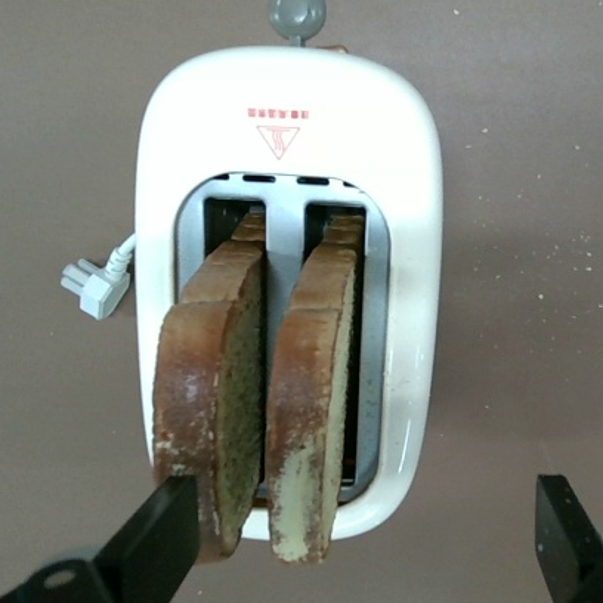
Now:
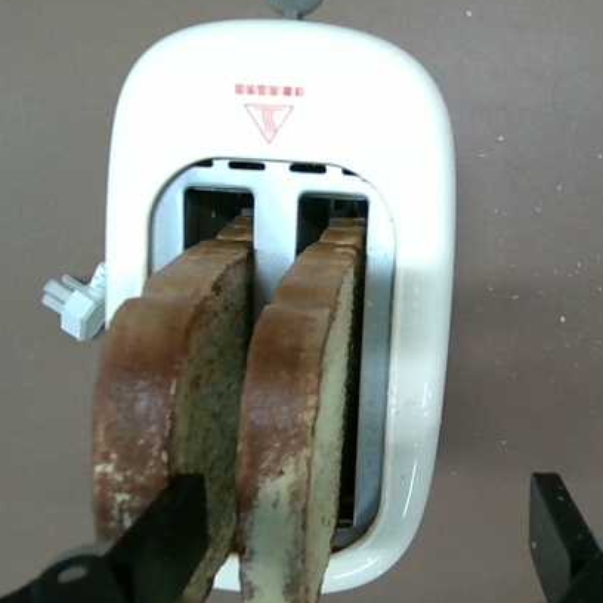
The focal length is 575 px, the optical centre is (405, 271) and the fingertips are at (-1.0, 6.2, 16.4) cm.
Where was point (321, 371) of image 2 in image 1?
[332, 365]
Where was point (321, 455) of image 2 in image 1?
[331, 430]
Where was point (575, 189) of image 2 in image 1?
[553, 178]
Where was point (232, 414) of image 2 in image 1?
[253, 394]
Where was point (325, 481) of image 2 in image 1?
[333, 448]
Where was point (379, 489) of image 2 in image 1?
[377, 454]
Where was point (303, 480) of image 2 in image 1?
[319, 452]
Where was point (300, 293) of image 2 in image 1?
[312, 297]
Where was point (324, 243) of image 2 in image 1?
[327, 243]
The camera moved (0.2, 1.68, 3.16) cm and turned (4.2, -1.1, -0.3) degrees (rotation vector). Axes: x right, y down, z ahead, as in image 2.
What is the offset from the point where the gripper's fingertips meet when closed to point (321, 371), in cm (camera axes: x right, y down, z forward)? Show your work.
In image 1: (332, 365)
Lens distortion: small
Corrected for the turn = (332, 365) rotated by (-4.2, 1.1, 0.3) degrees = (342, 408)
Parallax in y = 408 - 371 = 37 px
Pixels from centre = 408 - 271 = 137 px
Depth = (focal length * move down - pixels from centre * move ahead) / parallax = (575 * 1.68 - 137 * 3.16) / 37 = (966 - 432.92) / 37 = 533.08 / 37 = 14.4 cm
Right of the camera = (x - centre x) * depth / focal length = (321 - 405) * 14.4 / 575 = -2.1 cm
Down from the camera = (y - centre y) * depth / focal length = (371 - 271) * 14.4 / 575 = 2.5 cm
From the fingertips = (right, down, depth) - fingertips = (-2.1, 2.5, 14.4) - (-1.0, 6.2, 16.4) = (-1.1, -3.7, -2.0) cm
Between the fingers? no
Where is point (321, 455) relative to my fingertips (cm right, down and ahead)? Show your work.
In image 1: (331, 430)
Lens distortion: small
Corrected for the turn = (331, 430) rotated by (-4.2, 1.1, 0.3) degrees = (340, 476)
Parallax in y = 476 - 455 = 21 px
Pixels from centre = 476 - 271 = 205 px
Depth = (focal length * move down - pixels from centre * move ahead) / parallax = (575 * 1.68 - 205 * 3.16) / 21 = (966 - 647.8) / 21 = 318.2 / 21 = 15.2 cm
Right of the camera = (x - centre x) * depth / focal length = (321 - 405) * 15.2 / 575 = -2.2 cm
Down from the camera = (y - centre y) * depth / focal length = (455 - 271) * 15.2 / 575 = 4.9 cm
From the fingertips = (right, down, depth) - fingertips = (-2.2, 4.9, 15.2) - (-1.0, 6.2, 16.4) = (-1.2, -1.3, -1.2) cm
Between the fingers? maybe
